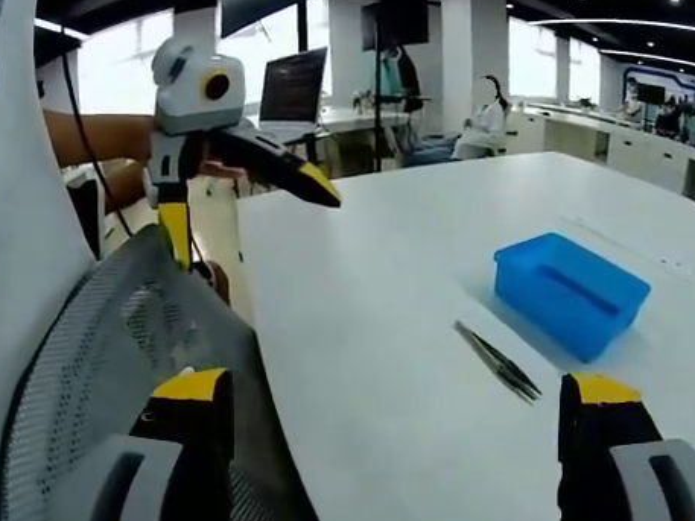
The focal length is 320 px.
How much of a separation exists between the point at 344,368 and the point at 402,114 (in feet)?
7.450

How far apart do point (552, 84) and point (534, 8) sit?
1489 mm

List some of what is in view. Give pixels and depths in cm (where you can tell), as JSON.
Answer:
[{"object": "mesh chair", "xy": [123, 363]}, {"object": "tweezers", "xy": [499, 363], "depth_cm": 26.8}]

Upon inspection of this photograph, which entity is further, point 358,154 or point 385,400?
point 358,154

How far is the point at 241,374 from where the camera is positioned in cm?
29.9

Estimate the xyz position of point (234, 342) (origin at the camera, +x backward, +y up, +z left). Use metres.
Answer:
(-0.325, -0.089, 0.123)

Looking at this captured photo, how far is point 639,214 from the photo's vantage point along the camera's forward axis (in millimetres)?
497

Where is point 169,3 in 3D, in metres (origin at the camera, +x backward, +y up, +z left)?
(-2.743, 3.236, 2.585)

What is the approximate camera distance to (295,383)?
0.280m

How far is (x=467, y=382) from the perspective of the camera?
0.257 m

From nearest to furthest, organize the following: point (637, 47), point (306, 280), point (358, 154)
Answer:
1. point (306, 280)
2. point (358, 154)
3. point (637, 47)

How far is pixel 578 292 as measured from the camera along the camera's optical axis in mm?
326

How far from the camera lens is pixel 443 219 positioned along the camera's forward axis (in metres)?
0.557

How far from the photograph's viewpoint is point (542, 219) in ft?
1.707

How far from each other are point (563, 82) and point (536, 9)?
1.569 meters

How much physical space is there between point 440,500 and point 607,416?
0.157 metres

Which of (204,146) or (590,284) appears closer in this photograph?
(204,146)

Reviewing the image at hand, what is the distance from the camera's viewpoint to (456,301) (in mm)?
357
